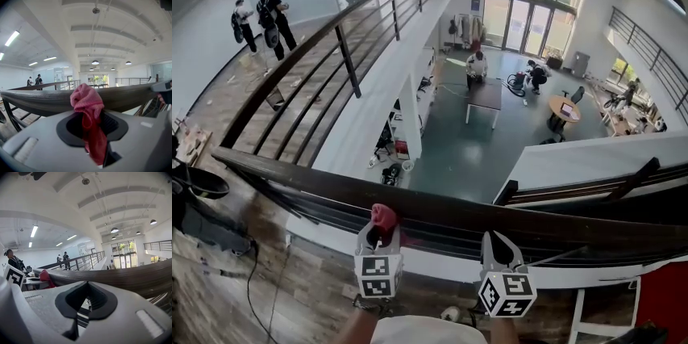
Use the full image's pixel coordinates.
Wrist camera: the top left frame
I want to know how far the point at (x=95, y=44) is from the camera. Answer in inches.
114.1in.
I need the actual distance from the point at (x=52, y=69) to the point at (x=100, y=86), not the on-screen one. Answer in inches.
268.9in.
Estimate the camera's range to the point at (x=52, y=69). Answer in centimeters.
442.6cm.
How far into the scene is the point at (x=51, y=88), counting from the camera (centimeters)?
451.7cm.
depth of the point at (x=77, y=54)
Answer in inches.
166.1in.
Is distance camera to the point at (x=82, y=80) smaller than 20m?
Yes.
